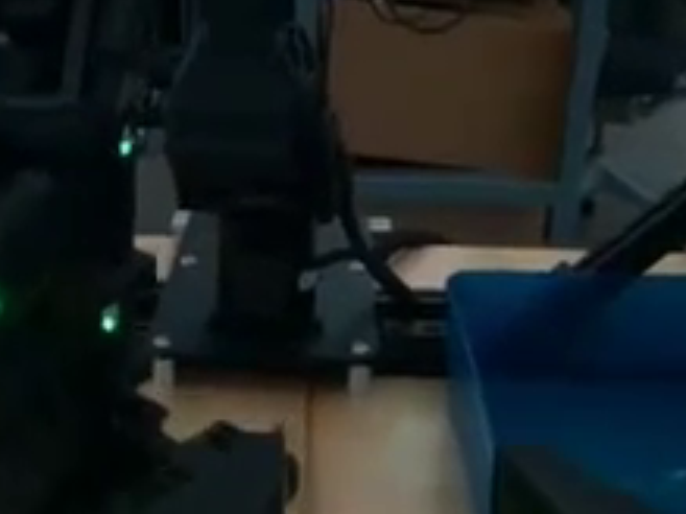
What's the camera depth reading for the point at <512, 73>?
82.3 in.

What's the camera depth reading for the point at <73, 20>?
10.0 in.

What's the camera depth reading for the point at <343, 70>?
82.5 in.

What's the camera depth reading for the point at <505, 371>?
21.9 in.

What's the camera depth reading for the point at <665, 440>?
20.1 in.

